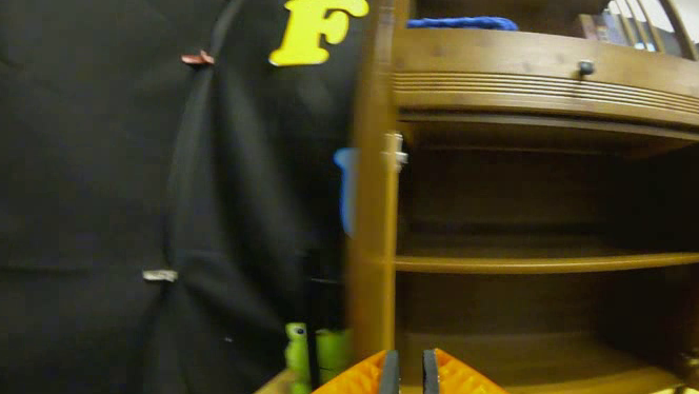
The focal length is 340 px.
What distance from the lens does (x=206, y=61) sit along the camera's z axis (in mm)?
923

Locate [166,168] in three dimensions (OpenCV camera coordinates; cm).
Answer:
(-51.6, -8.8, 84.3)

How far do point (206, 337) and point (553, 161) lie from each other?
3.662ft

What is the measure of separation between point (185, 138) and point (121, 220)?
336 mm

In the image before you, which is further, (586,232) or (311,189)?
(311,189)

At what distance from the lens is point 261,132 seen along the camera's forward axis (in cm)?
93.0

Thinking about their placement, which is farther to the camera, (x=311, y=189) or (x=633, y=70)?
(x=311, y=189)

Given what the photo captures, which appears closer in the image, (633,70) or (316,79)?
(633,70)

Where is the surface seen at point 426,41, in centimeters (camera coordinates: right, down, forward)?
(10.7, -26.6, 44.6)

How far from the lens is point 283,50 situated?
0.96 metres

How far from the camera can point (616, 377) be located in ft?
1.32

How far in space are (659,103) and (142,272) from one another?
3.766ft

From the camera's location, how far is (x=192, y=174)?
90.1cm

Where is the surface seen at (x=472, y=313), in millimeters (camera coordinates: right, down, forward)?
(288, 325, 734)

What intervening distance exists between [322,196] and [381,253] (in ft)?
1.72

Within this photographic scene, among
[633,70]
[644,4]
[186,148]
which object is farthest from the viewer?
[186,148]

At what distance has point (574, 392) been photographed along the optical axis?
0.40m

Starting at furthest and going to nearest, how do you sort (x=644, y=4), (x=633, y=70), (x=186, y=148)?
1. (x=186, y=148)
2. (x=644, y=4)
3. (x=633, y=70)

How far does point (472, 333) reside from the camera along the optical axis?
0.73 meters

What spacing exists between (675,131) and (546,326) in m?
0.60

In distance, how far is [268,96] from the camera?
942 mm

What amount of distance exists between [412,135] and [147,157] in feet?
2.23

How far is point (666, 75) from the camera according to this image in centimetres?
32.7
